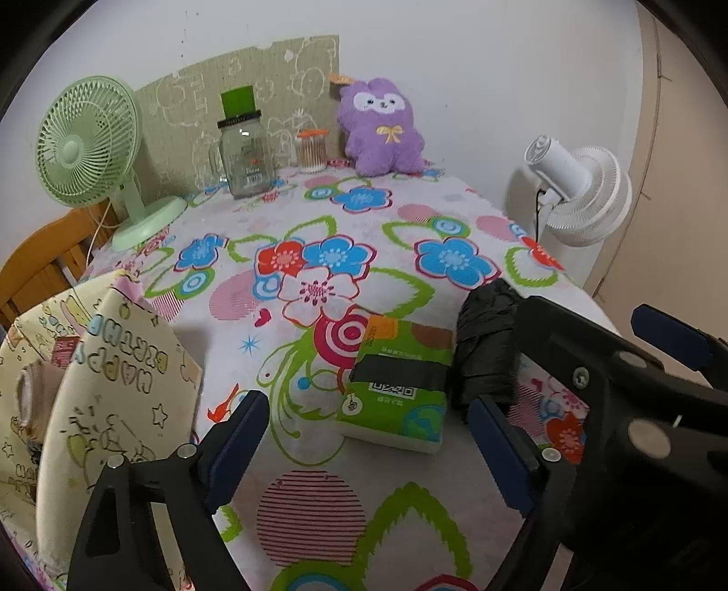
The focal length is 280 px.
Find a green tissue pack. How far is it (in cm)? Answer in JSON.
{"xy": [395, 401], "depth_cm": 13.3}
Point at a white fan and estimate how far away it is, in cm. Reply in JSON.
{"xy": [585, 204], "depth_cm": 45.2}
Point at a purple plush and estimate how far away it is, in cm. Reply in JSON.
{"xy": [377, 117], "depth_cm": 37.8}
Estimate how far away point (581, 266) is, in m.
0.95
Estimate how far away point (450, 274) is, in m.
0.24
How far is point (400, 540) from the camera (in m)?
0.10
